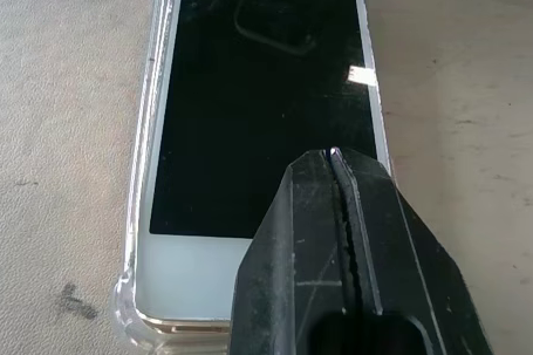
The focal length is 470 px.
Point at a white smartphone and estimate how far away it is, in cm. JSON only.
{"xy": [268, 81], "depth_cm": 12.5}
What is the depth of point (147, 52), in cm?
12.9
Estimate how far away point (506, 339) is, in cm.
10.5
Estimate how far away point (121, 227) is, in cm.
10.1
